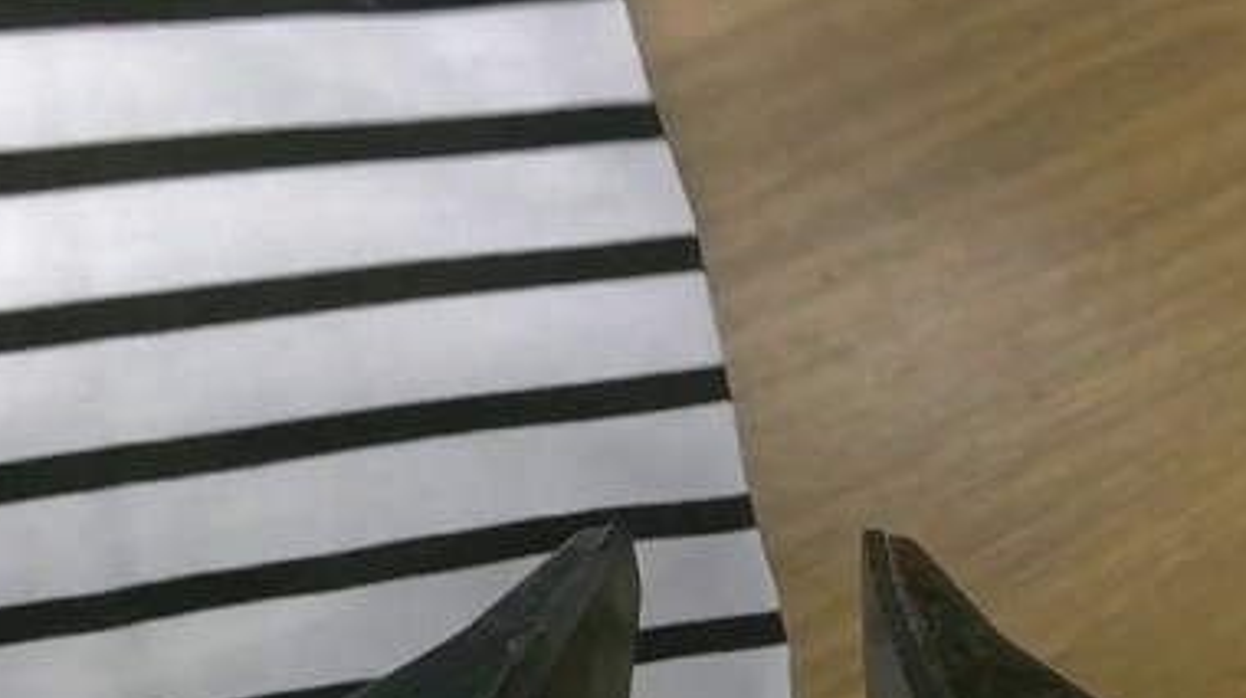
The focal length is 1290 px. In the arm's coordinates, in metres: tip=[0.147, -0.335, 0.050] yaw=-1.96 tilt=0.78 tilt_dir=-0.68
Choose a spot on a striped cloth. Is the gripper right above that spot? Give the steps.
Striped cloth: at (221, 290)
Where the gripper would land: (684, 498)
Error right in the image ≈ -0.060 m
Error up in the image ≈ 0.030 m
Image right, in the arm's axes = (cos(yaw), sin(yaw)) = (cos(-1.96), sin(-1.96)) = (-0.379, -0.925)
Image up, in the arm's axes = (-sin(yaw), cos(yaw)) = (0.925, -0.379)
Move = error right × image right + error up × image up = -0.060 × (-0.379, -0.925) + 0.030 × (0.925, -0.379) = (0.050, 0.044) m
Goal = tip + move = (0.147, -0.335) + (0.050, 0.044) = (0.197, -0.291) m
Length of the move = √(0.050² + 0.044²) = 0.067 m
Lined up (within 0.02 m)? 0.067 ≥ 0.02, so no
